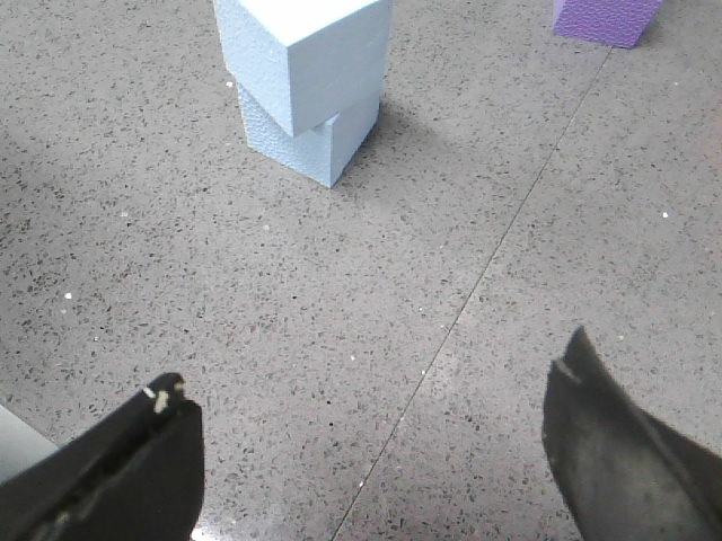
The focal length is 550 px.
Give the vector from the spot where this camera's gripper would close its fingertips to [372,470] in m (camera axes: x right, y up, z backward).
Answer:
(0.004, -0.070, -0.149)

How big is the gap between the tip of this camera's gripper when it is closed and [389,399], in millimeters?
170

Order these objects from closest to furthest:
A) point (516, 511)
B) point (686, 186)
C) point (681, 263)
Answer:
point (516, 511), point (681, 263), point (686, 186)

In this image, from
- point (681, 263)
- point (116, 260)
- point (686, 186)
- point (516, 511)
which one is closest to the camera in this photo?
point (516, 511)

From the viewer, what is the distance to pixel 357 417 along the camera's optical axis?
276mm

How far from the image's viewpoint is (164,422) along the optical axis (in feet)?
0.320

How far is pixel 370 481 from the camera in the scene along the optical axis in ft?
0.863

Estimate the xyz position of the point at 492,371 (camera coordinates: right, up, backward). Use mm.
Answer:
(71, -60, -291)

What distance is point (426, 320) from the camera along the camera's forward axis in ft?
0.990

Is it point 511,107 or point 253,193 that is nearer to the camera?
point 253,193

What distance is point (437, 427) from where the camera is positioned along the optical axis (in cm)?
27.7

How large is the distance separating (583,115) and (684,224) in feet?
0.314

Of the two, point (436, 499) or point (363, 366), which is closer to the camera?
point (436, 499)

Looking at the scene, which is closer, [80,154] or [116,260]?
[116,260]

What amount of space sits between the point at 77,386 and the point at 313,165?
6.67 inches

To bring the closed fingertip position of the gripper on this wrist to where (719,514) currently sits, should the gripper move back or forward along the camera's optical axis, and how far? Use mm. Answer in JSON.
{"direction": "back", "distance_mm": 53}

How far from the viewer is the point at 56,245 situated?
0.308m

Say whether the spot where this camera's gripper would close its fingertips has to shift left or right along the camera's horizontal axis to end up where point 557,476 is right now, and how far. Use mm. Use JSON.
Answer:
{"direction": "right", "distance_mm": 36}

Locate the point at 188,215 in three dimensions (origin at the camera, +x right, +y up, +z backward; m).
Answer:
(-0.097, 0.024, -0.322)

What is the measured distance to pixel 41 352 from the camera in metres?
0.281

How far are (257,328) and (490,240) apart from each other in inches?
5.64

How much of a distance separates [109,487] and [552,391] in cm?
8.0

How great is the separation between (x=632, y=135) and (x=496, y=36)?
0.389ft

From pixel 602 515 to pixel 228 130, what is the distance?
0.312 metres

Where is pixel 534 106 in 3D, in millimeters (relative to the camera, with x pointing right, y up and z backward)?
(119, 102, -377)

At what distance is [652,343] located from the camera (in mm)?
305

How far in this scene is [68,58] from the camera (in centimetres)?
37.0
